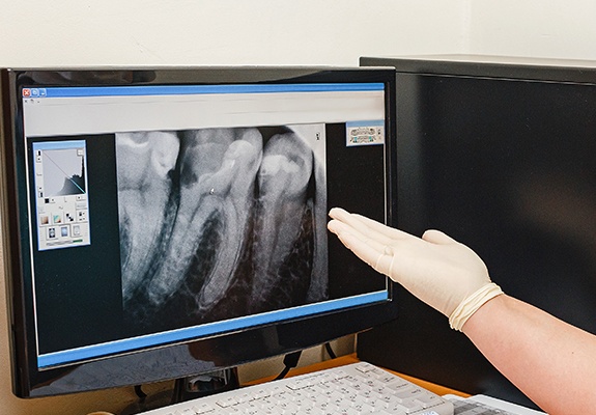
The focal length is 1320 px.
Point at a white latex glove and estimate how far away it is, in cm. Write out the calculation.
Location: (421, 264)
Edge pixels: (330, 214), (489, 299)
Apparent size = √((489 − 330)² + (299 − 214)²) = 180 px
True size ≈ 19.0 cm
Depth = focal length × true size / apparent size = 1320 × 19.0 / 180 = 139.3 cm
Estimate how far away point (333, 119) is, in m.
1.544
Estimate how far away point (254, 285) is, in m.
1.508
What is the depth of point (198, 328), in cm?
146.8
